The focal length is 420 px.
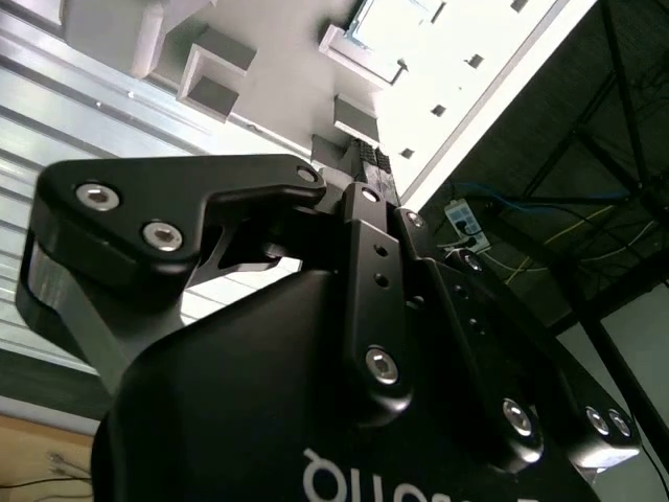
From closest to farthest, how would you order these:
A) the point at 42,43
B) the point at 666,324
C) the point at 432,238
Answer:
the point at 432,238 → the point at 42,43 → the point at 666,324

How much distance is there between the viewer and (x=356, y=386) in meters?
0.065

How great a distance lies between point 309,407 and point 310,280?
0.032 m

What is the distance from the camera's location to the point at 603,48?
102.7cm

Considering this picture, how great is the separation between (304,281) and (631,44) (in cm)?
131.2

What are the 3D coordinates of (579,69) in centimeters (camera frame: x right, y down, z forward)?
(64.0, -46.6, 106.0)

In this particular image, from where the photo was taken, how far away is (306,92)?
0.945ft

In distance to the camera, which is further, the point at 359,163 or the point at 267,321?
the point at 359,163

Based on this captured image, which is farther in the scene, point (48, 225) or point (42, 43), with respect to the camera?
point (42, 43)

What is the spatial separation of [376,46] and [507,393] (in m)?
0.234

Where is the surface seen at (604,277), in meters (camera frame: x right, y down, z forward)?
(1.024, 0.106, 1.542)

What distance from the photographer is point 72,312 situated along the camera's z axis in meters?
0.076

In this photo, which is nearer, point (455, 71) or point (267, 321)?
point (267, 321)

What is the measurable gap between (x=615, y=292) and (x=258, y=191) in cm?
132.5

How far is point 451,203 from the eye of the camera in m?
1.331

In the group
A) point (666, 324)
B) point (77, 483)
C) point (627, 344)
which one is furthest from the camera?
point (627, 344)

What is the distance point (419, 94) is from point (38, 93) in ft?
0.904

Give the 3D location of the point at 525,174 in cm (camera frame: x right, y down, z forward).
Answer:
(58.9, -23.0, 125.9)

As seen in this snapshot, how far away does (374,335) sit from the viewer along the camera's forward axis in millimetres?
75

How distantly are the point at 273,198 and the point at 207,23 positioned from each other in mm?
210

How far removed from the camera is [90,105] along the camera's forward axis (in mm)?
303

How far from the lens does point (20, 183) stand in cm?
34.6

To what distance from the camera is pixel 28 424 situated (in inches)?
36.73
